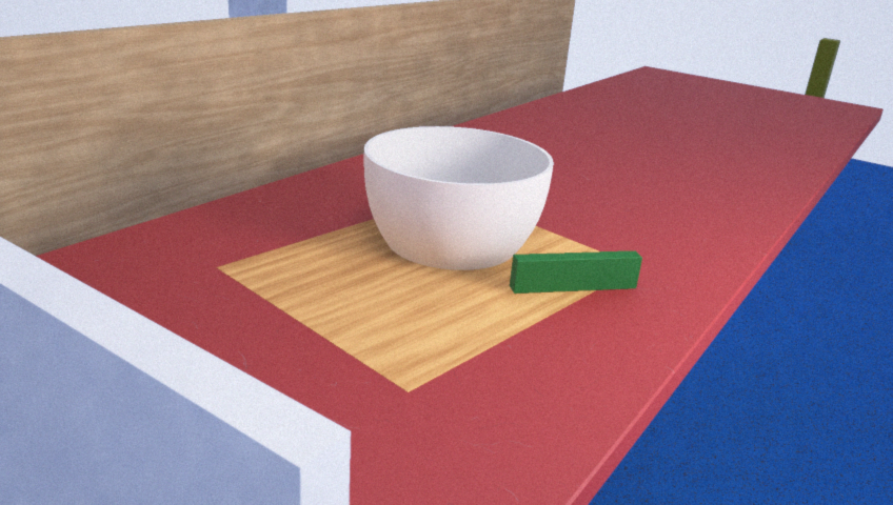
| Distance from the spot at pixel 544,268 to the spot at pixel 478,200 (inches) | 4 |
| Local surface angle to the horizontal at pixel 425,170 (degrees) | 77 |
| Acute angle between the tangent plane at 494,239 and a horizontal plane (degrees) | 73 |
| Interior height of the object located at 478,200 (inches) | 4 |
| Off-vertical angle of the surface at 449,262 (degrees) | 30 |
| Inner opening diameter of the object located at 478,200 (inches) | 8 |
